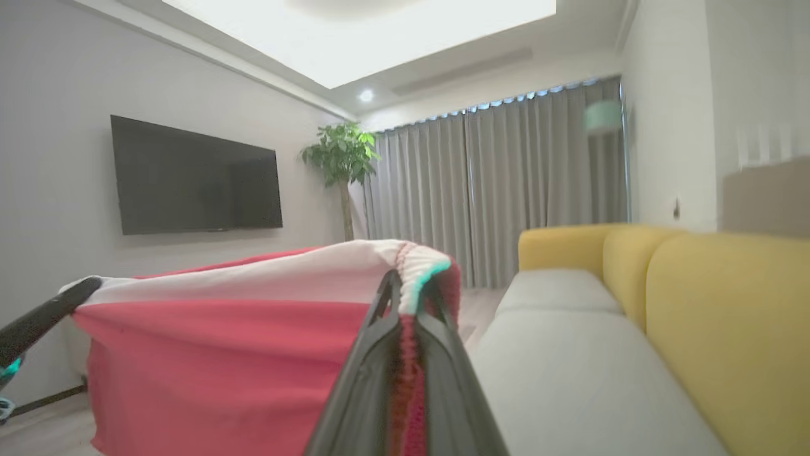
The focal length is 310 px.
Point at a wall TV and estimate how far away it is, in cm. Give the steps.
Position in the image: (197, 183)
Edges: (115, 175), (277, 168)
Size in the image = sqrt((277 - 115)**2 + (175 - 168)**2) = 162 px
Physical size ~ 119.8 cm
Distance = focal length * physical size / size in the image = 310 * 119.8 / 162 = 229.2 cm
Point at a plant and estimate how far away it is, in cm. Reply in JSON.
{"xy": [341, 159], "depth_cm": 326.4}
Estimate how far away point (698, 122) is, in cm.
137.9
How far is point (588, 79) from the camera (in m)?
3.04
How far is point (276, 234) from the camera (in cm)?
293.2
